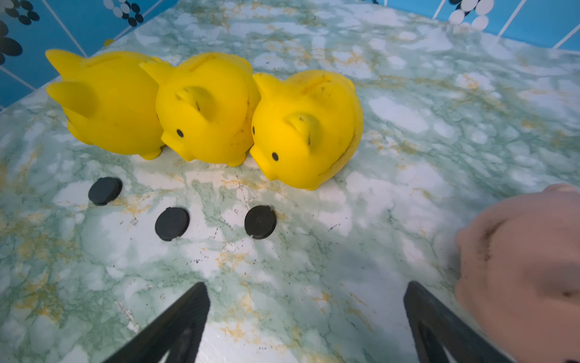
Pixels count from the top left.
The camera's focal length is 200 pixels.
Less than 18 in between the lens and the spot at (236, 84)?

yes

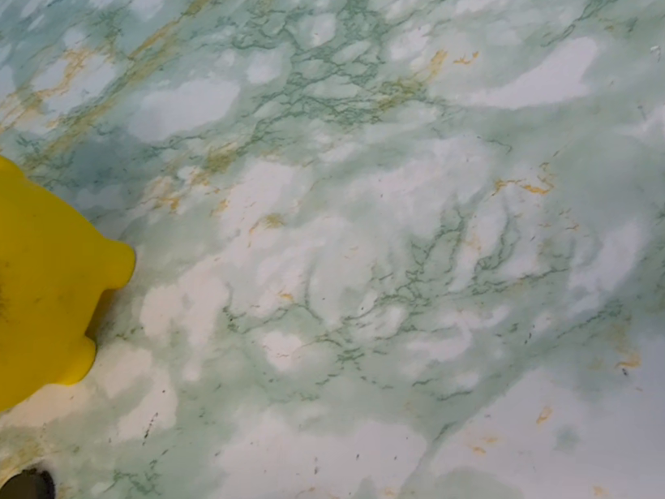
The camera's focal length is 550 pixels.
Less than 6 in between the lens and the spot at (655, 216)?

no

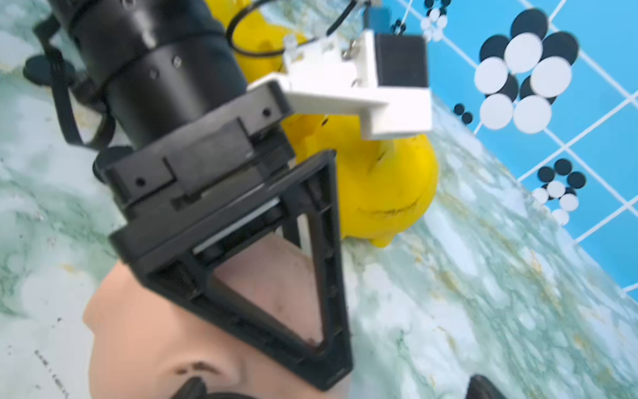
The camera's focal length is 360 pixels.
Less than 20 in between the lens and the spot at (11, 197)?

yes

